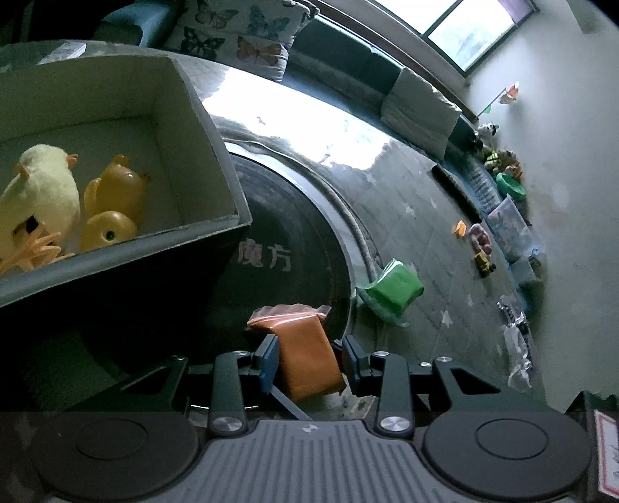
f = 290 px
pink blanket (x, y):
Not found.
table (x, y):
(406, 216)
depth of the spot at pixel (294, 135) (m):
0.336
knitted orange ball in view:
0.
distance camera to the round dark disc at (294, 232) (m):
0.256
